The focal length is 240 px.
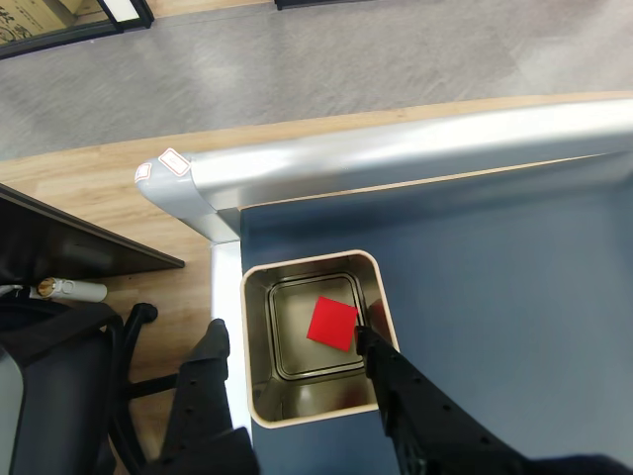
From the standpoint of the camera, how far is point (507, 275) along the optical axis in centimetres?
18.9

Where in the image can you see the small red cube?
[331,324]

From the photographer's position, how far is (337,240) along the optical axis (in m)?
0.193

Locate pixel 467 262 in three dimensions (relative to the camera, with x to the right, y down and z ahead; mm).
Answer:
(124, 20, 191)

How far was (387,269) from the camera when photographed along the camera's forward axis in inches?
7.43

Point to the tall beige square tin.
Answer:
(260, 395)

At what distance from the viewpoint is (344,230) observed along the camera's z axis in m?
0.195

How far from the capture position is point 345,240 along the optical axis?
0.193 meters

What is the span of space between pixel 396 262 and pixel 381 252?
1.4 centimetres

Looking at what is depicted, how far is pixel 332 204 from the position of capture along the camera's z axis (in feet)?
0.651

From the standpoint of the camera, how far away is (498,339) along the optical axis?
7.10 inches

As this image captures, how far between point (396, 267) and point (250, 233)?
0.117 meters

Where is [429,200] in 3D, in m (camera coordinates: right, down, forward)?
(0.098, -0.030, 0.199)

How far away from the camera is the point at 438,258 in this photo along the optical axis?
0.191m
